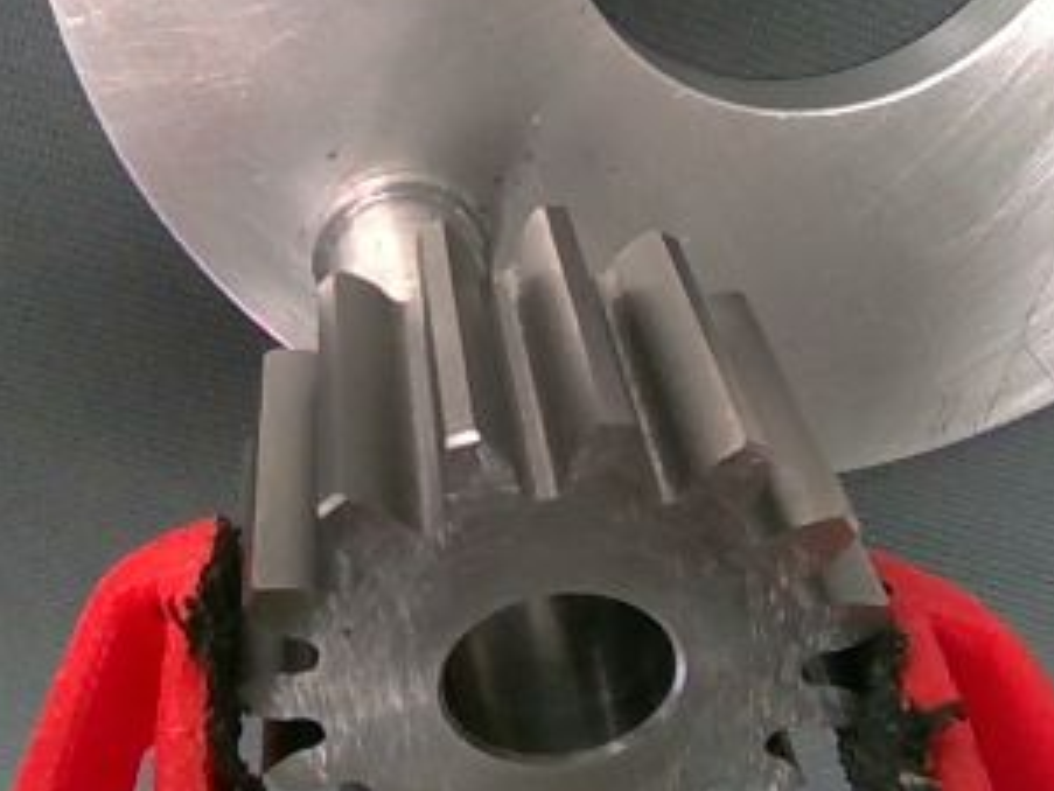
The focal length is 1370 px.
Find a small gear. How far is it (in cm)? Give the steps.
Location: (558, 558)
Edges: (249, 533), (859, 545)
Span in the image = √((859 − 249)² + (545 − 533)²) = 610 px
Physical span ≈ 3.6 cm
Distance from the camera = focal length × physical span ÷ span in the image = 1370 × 3.6 ÷ 610 = 8.1 cm
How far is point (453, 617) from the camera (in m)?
0.082
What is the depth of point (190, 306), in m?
0.136
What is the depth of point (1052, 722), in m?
0.074
